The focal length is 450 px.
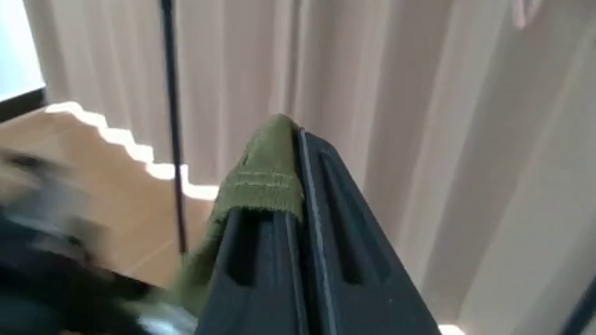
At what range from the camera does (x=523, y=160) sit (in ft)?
2.728

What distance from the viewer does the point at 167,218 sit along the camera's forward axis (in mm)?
1311

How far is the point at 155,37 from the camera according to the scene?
3.842 ft

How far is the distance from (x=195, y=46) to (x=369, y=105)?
463 millimetres

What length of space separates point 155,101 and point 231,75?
1.150 ft

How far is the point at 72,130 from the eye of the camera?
1.599 meters

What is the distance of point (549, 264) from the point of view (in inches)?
35.88

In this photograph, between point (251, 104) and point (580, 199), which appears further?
point (251, 104)

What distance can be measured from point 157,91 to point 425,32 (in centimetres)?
80.3

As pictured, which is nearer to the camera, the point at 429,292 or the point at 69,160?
the point at 429,292

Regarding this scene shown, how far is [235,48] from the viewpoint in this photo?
1039 mm

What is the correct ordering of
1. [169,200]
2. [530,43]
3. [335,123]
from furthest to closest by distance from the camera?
[169,200], [335,123], [530,43]

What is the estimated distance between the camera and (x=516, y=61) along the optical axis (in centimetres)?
75.6

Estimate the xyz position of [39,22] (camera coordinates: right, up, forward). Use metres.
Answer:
(-0.861, 0.483, 1.417)

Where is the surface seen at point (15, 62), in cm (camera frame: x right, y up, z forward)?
(-116.2, 43.3, 174.5)

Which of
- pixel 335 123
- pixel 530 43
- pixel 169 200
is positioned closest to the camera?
pixel 530 43

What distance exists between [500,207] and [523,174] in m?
0.089

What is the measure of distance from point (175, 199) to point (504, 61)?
3.028 feet

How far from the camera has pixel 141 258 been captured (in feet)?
3.892

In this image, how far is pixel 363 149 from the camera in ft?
3.300

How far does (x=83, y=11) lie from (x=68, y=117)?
0.516 m

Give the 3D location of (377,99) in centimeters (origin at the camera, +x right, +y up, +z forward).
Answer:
(15.7, 13.6, 92.1)

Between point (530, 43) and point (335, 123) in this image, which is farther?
point (335, 123)
